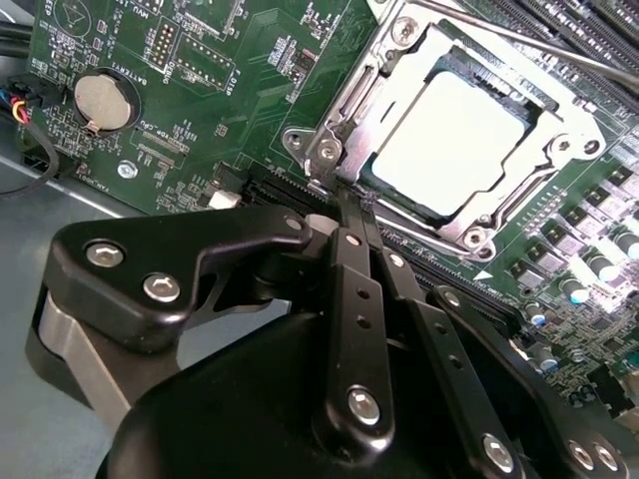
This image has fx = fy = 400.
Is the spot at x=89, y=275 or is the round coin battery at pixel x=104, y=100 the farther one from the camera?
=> the round coin battery at pixel x=104, y=100
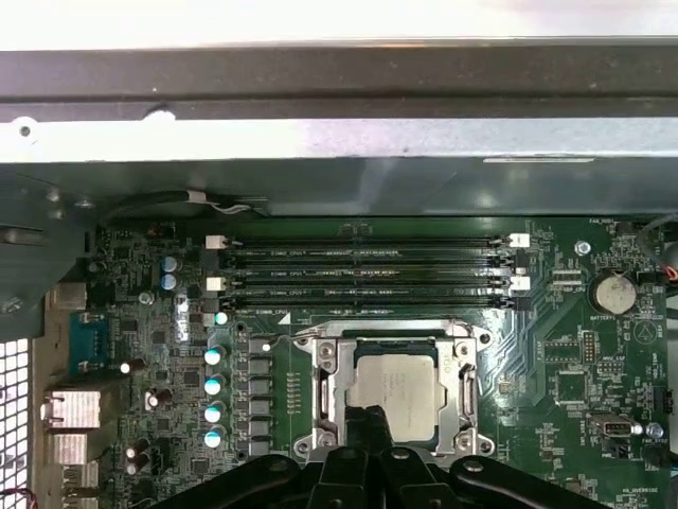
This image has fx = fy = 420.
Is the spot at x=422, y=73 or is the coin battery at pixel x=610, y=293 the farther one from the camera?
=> the coin battery at pixel x=610, y=293
